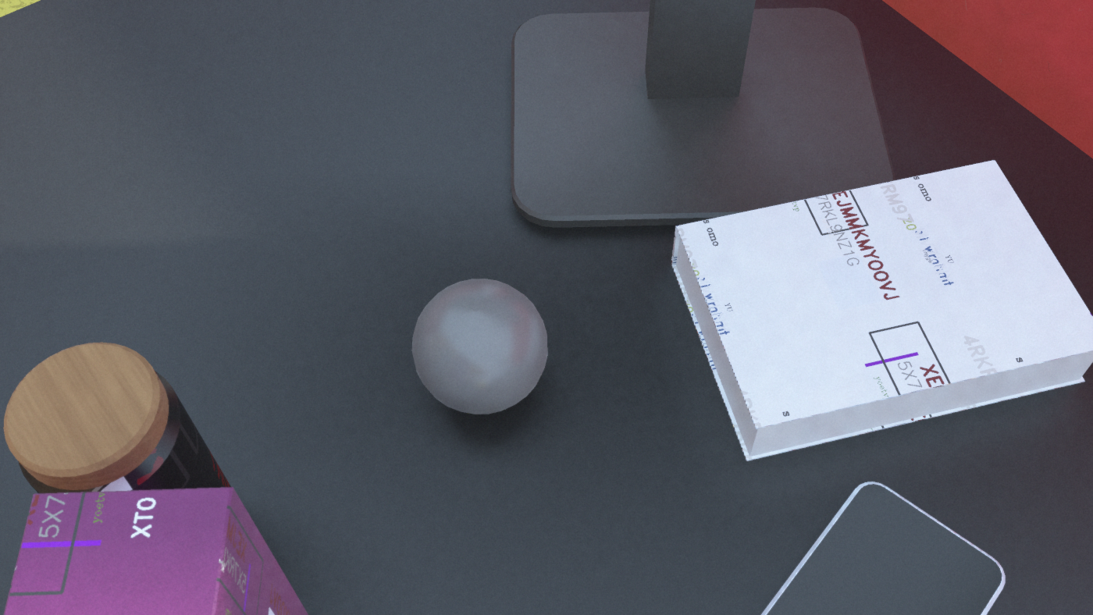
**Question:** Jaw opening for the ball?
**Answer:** ~6.4 cm

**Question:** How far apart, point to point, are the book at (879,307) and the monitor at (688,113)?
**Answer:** ~17.9 cm

